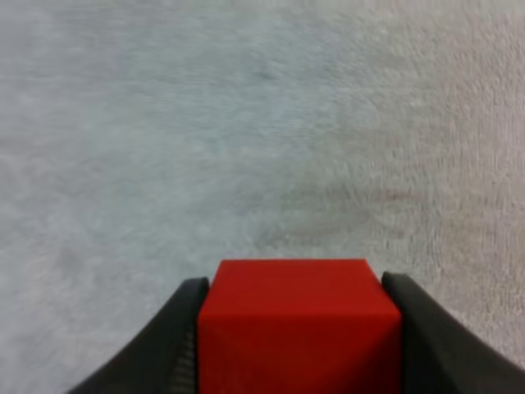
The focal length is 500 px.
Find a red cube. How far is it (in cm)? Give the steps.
Position in the image: (289, 326)
Endpoints: (198, 327), (400, 327)
Apparent size = 400 - 198 = 202 px
Actual size: about 4.2 cm
Distance from the camera = focal length * actual size / apparent size = 500 * 4.2 / 202 = 10.4 cm
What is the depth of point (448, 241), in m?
0.294
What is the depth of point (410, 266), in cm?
29.4
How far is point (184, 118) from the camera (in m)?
0.307
